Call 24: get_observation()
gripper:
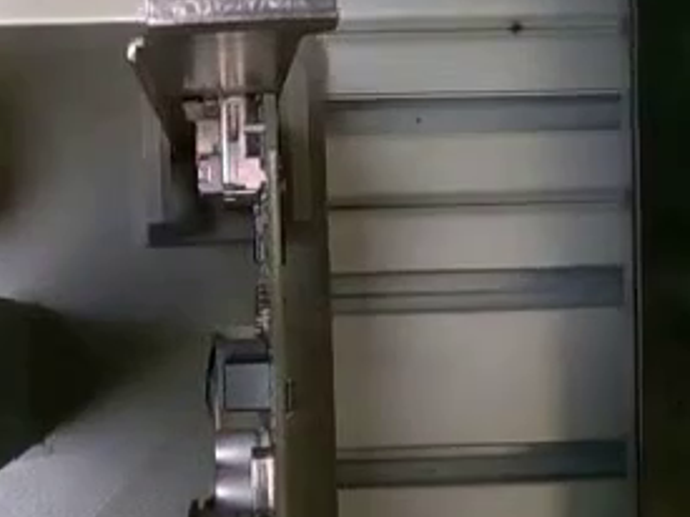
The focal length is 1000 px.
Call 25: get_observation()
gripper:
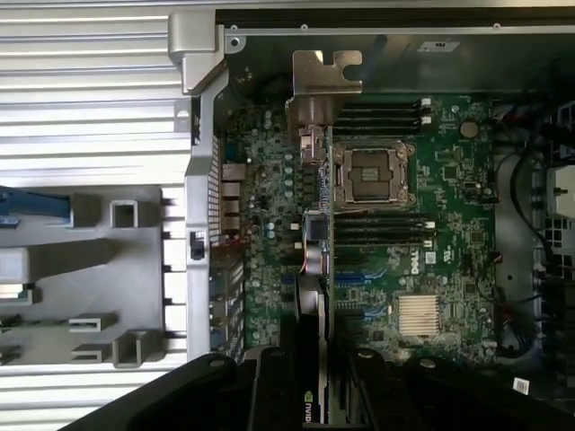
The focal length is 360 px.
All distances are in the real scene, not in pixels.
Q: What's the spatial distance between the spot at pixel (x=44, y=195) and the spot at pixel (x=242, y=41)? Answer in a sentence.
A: Measured in 3D, the distance from the spot at pixel (x=44, y=195) to the spot at pixel (x=242, y=41) is 24.7 centimetres.
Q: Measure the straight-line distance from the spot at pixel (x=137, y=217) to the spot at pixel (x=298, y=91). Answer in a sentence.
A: The spot at pixel (x=137, y=217) and the spot at pixel (x=298, y=91) sit about 28.6 centimetres from each other.
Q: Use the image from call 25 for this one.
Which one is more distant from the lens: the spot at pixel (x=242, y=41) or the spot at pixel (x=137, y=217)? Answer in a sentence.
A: Seen from the camera, of the spot at pixel (x=242, y=41) and the spot at pixel (x=137, y=217) the further one is the spot at pixel (x=137, y=217).
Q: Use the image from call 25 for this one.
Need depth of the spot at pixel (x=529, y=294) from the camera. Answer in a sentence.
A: The image puts the spot at pixel (x=529, y=294) at a depth of 41.0 centimetres.
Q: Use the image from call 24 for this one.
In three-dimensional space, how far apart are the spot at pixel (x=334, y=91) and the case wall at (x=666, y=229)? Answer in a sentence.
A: A string stretched from the spot at pixel (x=334, y=91) to the case wall at (x=666, y=229) would measure 7.5 centimetres.
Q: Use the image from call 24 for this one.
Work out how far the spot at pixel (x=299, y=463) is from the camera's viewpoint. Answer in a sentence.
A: The image puts the spot at pixel (x=299, y=463) at a depth of 21.7 centimetres.
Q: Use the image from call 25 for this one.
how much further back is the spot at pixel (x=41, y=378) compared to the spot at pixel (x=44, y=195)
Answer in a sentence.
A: Compared with the spot at pixel (x=44, y=195), the spot at pixel (x=41, y=378) is farther from the lens by 7.5 centimetres.
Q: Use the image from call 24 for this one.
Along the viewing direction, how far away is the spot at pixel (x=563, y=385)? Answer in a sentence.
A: The distance between the lens and the spot at pixel (x=563, y=385) is 23.1 centimetres.
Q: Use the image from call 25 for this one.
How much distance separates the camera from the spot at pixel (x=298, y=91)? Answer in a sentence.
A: The distance from the camera to the spot at pixel (x=298, y=91) is 14.8 centimetres.
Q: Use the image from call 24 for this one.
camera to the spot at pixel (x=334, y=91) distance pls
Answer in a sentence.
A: The image puts the spot at pixel (x=334, y=91) at a depth of 22.9 centimetres.
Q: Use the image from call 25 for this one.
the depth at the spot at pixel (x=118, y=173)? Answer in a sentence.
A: From the lens, the spot at pixel (x=118, y=173) is about 41.9 centimetres away.
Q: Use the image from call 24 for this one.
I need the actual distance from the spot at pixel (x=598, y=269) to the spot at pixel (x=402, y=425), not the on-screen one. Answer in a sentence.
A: Measured in 3D, the distance from the spot at pixel (x=598, y=269) to the spot at pixel (x=402, y=425) is 5.6 centimetres.
